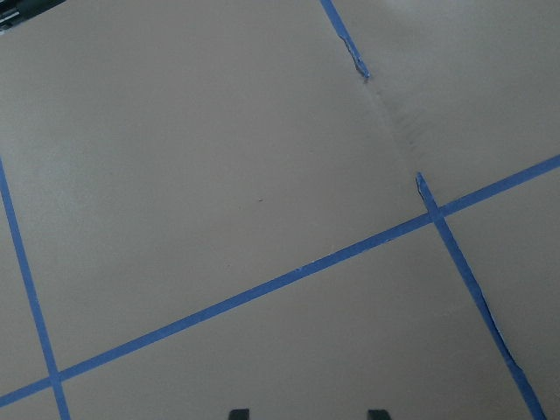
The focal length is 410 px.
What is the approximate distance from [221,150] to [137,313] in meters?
0.184

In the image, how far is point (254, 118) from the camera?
1.368 ft

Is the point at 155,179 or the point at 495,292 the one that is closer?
the point at 495,292

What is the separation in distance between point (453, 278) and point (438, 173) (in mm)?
96

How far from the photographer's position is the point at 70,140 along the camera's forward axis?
17.72 inches

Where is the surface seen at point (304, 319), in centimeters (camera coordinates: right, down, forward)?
(2.2, 9.9, 37.6)

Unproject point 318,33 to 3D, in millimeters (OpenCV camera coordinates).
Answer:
(40, -185, 420)

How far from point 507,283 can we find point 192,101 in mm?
350

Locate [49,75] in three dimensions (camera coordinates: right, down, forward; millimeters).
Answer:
(-267, -158, 469)

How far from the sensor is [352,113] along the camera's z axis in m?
0.400

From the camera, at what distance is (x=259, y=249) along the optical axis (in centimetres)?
39.4

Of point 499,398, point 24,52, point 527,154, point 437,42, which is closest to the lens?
point 499,398

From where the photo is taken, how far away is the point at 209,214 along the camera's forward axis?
1.339 feet

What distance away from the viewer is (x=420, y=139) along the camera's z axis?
38.5 centimetres

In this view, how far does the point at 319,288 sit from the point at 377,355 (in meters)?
0.077

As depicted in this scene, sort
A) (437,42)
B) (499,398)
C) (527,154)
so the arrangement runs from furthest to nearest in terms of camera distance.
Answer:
(437,42) → (527,154) → (499,398)

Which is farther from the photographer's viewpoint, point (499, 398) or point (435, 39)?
point (435, 39)

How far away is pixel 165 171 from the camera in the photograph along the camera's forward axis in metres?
0.424

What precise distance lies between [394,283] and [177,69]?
0.315 meters

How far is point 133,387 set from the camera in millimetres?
393

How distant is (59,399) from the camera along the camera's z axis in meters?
0.403

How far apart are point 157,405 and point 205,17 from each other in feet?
1.322
